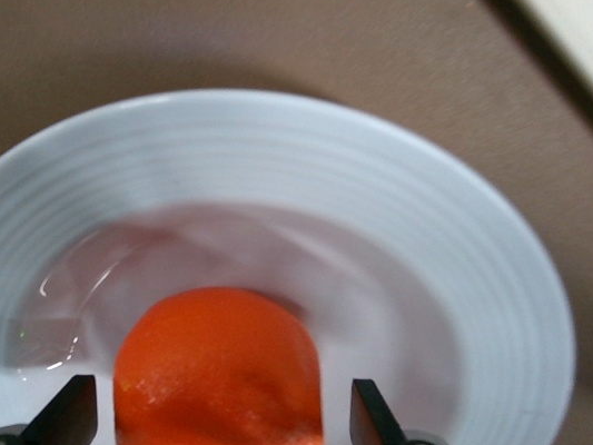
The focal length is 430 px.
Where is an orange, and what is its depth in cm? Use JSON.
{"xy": [216, 385], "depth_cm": 11.9}
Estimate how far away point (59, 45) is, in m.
0.124
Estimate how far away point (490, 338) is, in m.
0.134
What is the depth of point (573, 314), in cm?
15.4
